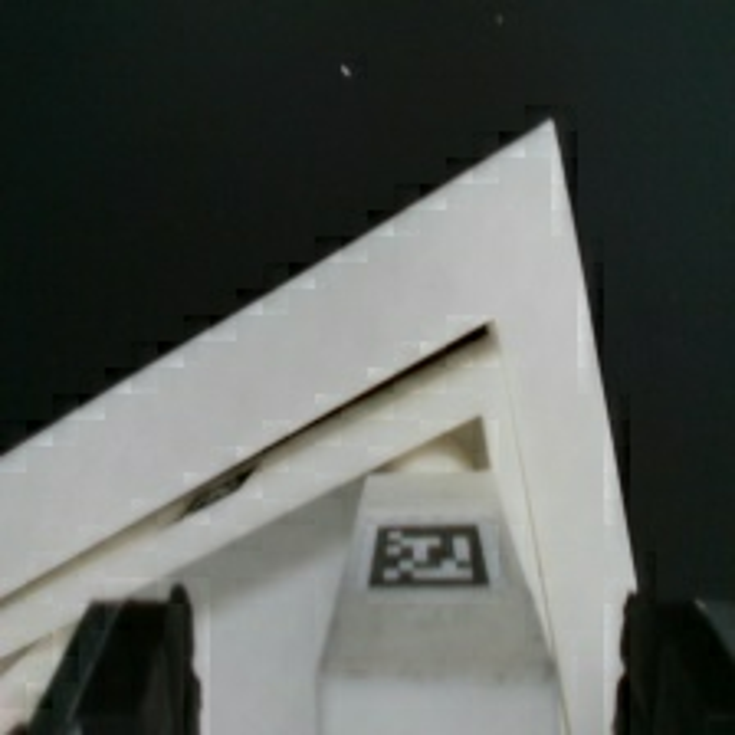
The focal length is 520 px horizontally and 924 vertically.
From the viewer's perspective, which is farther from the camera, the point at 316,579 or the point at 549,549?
the point at 316,579

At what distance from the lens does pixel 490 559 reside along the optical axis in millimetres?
90

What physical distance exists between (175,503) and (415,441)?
0.204 feet

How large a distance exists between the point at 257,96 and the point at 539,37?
8.0cm

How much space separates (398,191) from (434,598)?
8.2 centimetres

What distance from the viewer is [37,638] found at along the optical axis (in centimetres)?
14.0

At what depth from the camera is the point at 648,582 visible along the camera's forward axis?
147 millimetres

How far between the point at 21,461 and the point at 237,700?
0.234 feet

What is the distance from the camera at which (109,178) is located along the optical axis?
0.158 metres

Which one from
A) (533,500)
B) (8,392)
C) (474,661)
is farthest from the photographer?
(8,392)

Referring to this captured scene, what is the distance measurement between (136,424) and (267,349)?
36mm

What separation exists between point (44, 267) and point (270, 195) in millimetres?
74

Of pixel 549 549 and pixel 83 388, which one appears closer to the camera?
pixel 549 549

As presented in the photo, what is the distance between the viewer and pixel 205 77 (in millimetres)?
153

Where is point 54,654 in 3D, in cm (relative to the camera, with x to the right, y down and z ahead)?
(-9.4, 4.9, 15.4)

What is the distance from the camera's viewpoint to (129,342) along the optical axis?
160mm

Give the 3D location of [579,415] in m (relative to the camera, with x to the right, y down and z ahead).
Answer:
(0.047, 0.007, 0.118)

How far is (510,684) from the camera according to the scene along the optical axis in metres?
0.066

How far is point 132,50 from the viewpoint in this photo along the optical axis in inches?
6.09

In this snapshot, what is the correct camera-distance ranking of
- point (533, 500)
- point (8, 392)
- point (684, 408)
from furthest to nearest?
point (8, 392), point (684, 408), point (533, 500)

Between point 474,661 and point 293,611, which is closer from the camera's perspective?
point 474,661

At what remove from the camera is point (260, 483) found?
12.7 cm

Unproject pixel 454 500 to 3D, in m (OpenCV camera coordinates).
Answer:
(0.018, 0.017, 0.113)
